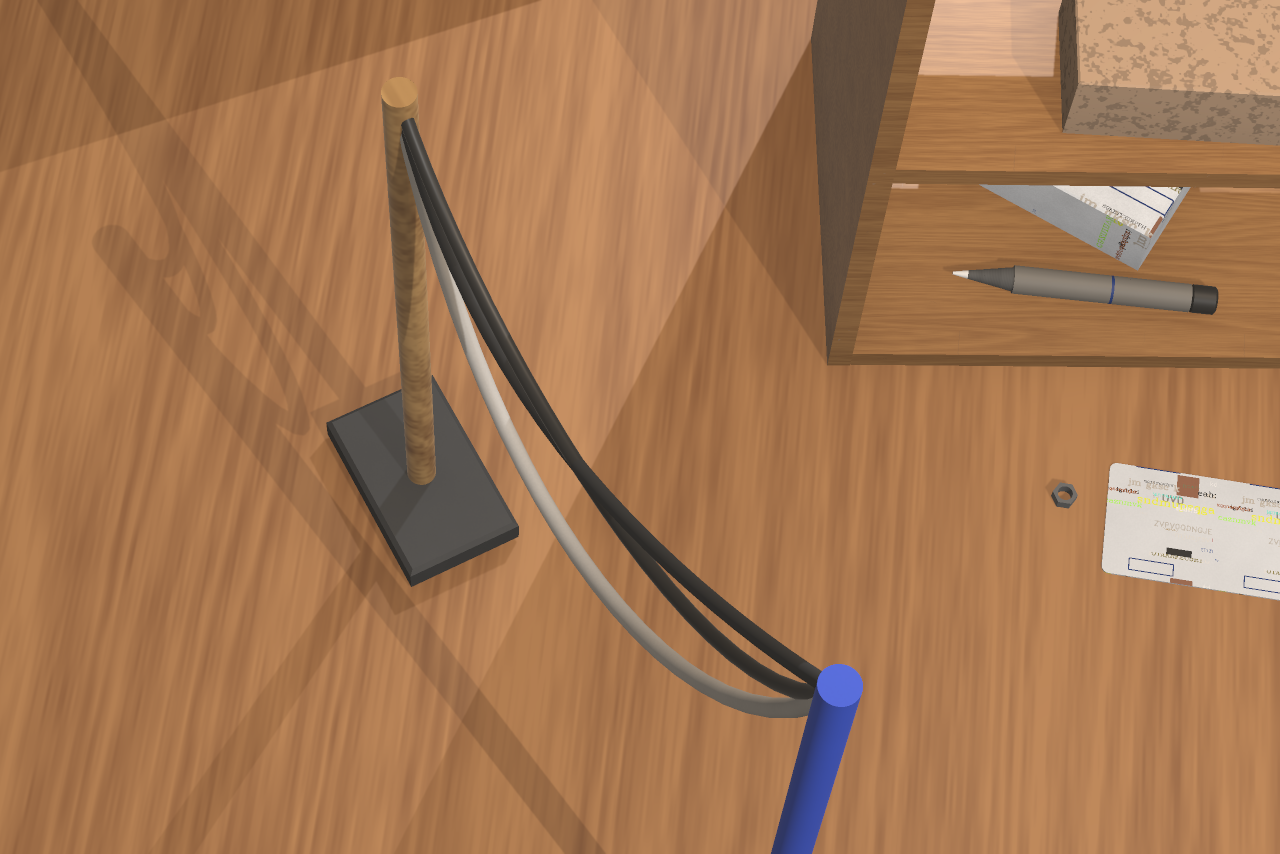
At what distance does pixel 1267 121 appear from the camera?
110.5 cm

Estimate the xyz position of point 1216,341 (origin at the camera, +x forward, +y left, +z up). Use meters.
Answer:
(1.256, -0.260, 0.039)

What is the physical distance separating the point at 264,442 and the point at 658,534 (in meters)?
0.178

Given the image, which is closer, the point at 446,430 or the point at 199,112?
the point at 446,430

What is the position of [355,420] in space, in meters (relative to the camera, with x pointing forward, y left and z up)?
(1.213, 0.124, 0.003)

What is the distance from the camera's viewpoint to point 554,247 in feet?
4.182

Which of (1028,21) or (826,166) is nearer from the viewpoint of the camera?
(1028,21)

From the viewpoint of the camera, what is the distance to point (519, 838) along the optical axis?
114.6cm

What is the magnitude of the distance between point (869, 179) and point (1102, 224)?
0.185 meters

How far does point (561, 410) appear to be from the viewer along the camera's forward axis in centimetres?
123.7

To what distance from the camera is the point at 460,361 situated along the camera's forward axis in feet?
4.087

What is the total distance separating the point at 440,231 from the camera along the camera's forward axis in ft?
3.188

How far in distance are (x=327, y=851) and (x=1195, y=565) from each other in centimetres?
39.4

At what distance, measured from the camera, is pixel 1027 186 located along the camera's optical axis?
1.266 metres

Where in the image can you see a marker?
[1099, 288]

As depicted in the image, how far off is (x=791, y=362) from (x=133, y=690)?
324 mm

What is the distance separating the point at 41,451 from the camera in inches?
47.89
